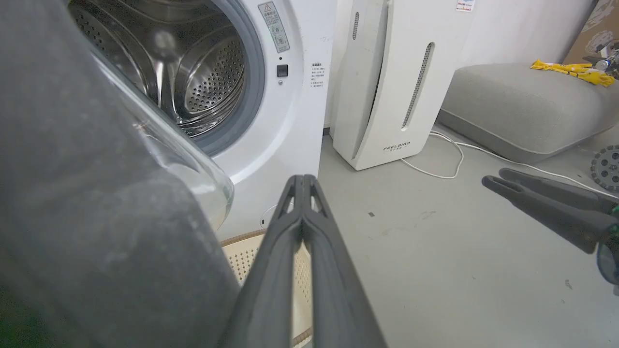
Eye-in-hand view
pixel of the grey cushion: (522,106)
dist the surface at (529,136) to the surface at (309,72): 1.00 meters.
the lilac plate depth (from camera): Not in this picture.
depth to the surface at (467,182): 0.97 meters.
